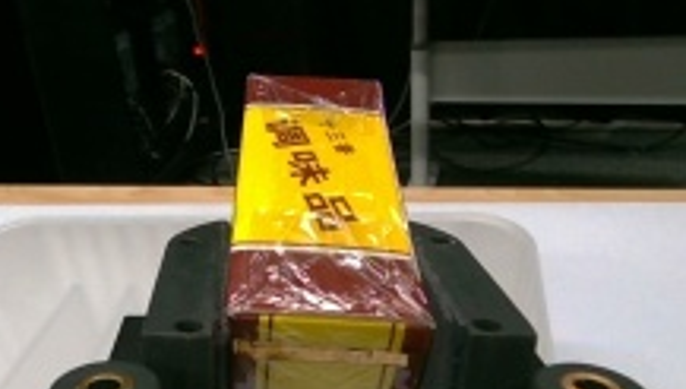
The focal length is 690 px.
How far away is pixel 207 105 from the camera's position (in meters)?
2.06

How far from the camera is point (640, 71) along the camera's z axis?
1.70 meters

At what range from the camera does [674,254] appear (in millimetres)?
397

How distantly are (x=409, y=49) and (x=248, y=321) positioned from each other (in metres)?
1.83

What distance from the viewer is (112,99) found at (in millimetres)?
1595

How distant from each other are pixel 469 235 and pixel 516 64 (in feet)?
5.04

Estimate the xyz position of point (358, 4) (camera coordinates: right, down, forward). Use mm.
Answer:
(33, -482, 1824)

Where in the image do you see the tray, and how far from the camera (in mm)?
(23,302), 301 mm

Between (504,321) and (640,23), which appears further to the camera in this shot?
(640,23)

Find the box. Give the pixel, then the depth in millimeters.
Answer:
[317,286], 80 millimeters

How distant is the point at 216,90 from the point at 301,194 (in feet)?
6.58

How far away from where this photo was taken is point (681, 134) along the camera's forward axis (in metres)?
2.06

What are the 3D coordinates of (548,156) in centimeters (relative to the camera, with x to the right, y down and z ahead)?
(55.8, -10.0, 201.0)

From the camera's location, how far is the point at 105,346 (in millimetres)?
314

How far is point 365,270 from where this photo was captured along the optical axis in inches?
3.31

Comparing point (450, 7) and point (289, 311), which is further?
point (450, 7)

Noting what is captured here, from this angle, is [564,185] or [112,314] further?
[564,185]

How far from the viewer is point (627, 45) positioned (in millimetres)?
1675

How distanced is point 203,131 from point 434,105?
69.4cm
